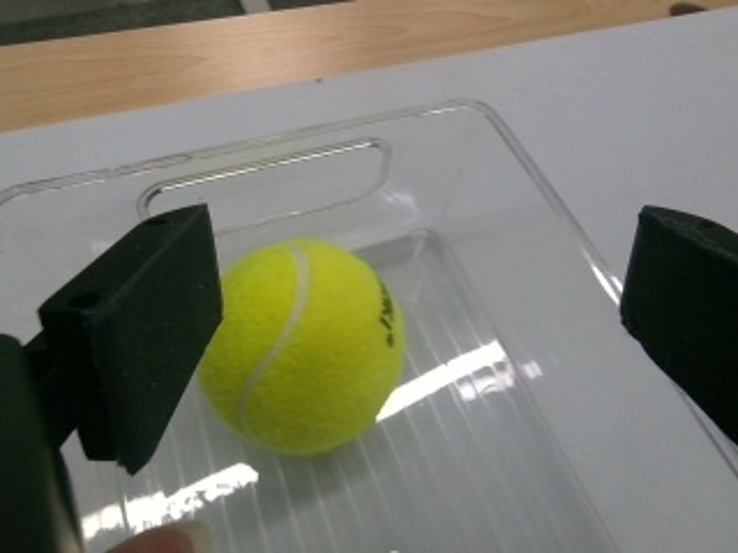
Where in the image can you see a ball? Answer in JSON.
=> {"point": [300, 344]}
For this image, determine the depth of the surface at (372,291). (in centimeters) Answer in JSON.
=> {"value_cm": 15.0}
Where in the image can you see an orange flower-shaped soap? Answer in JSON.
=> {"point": null}
